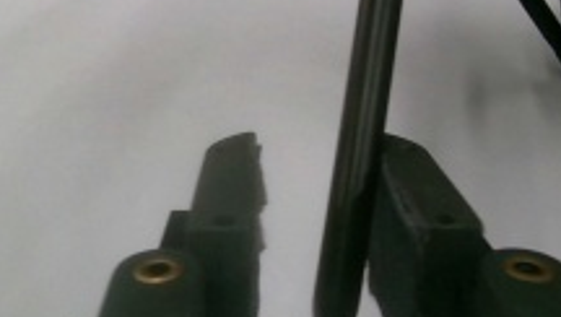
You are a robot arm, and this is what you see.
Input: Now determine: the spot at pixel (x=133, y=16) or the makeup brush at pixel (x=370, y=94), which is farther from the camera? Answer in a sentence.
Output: The spot at pixel (x=133, y=16) is the more distant one.
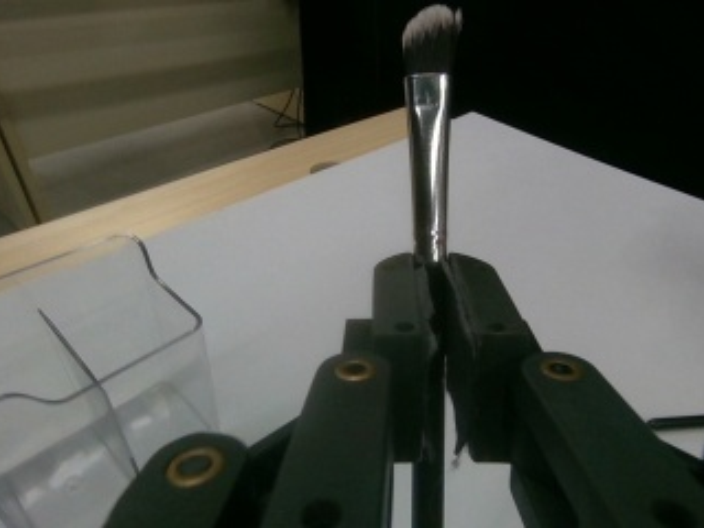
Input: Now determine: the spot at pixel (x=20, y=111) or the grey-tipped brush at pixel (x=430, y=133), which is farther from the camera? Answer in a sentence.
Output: The spot at pixel (x=20, y=111) is the more distant one.
